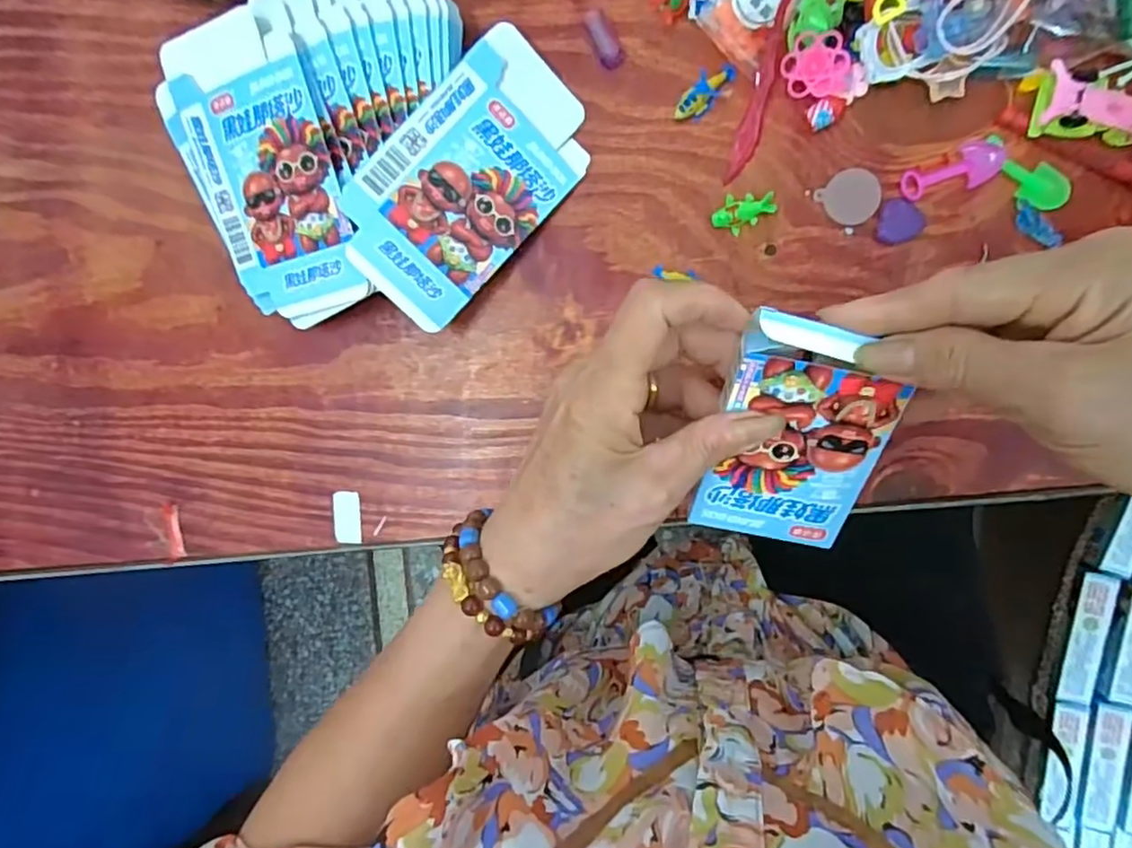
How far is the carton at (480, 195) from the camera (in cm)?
34.8
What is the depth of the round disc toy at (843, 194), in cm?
33.9
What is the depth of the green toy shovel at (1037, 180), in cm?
32.3
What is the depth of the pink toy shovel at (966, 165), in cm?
32.3
